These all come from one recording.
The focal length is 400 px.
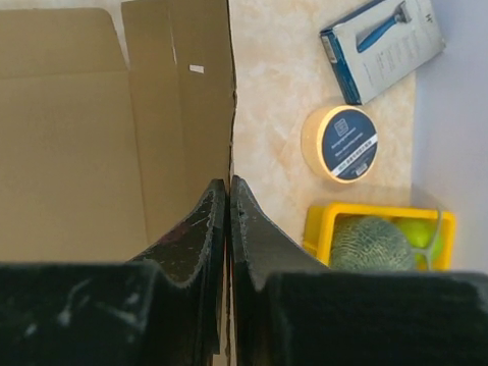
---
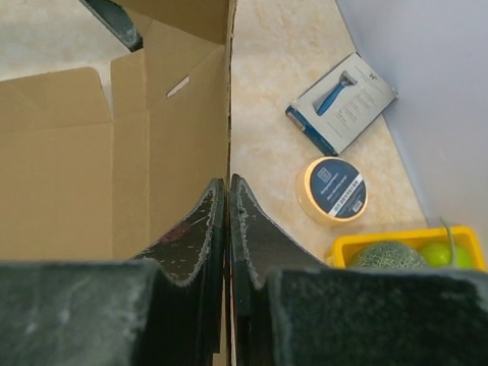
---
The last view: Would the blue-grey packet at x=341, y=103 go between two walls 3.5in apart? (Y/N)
N.

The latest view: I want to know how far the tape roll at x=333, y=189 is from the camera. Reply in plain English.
Around 23.9in.

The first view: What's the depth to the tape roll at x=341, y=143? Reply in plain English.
20.6in or so.

